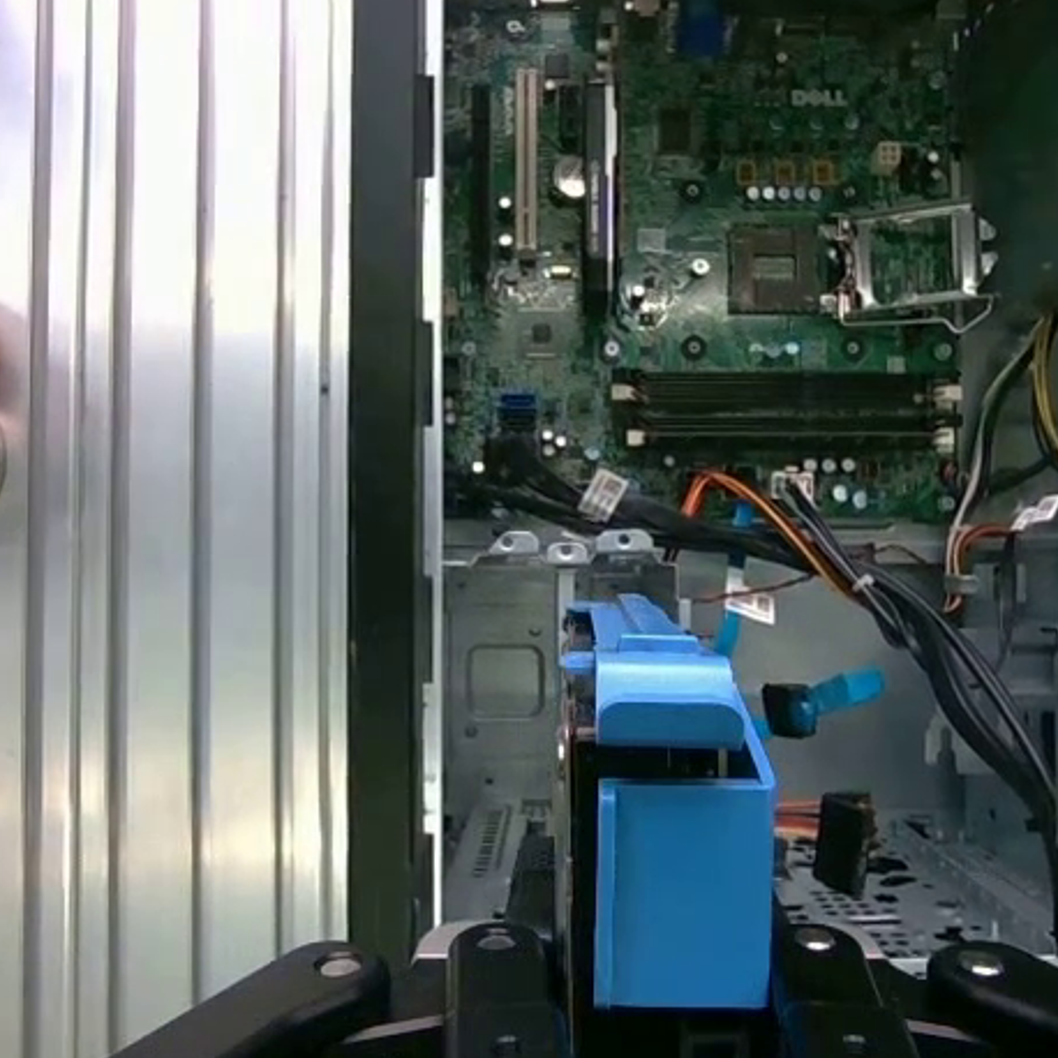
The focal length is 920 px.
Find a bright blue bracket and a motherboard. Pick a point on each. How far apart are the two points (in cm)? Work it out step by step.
Bright blue bracket: pixel (684, 874), depth ≈ 10.7 cm
Motherboard: pixel (714, 241), depth ≈ 43.2 cm
Difference in the image plane ≈ 18.3 cm
Depth difference = 43.2 - 10.7 = 32.5 cm
Straight-line distance = sqrt(difference in the image plane^2 + depth difference^2) = sqrt(18.3^2 + 32.5^2) = 37.3 cm
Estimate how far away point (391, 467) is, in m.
0.268
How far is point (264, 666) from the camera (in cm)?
43.9
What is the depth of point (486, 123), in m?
0.428
